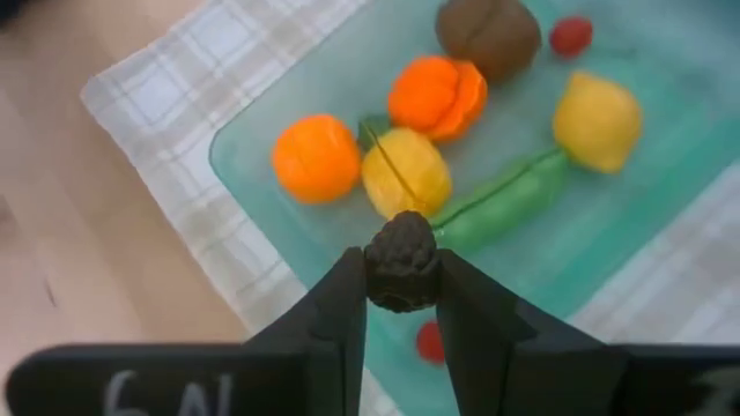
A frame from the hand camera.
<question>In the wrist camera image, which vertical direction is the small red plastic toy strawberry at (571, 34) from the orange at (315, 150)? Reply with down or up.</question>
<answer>Up</answer>
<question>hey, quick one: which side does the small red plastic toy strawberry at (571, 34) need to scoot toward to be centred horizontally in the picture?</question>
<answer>Left</answer>
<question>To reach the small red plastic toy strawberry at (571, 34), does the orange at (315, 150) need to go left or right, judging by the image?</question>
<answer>Right</answer>
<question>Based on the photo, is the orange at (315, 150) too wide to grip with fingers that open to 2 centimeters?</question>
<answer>Yes</answer>
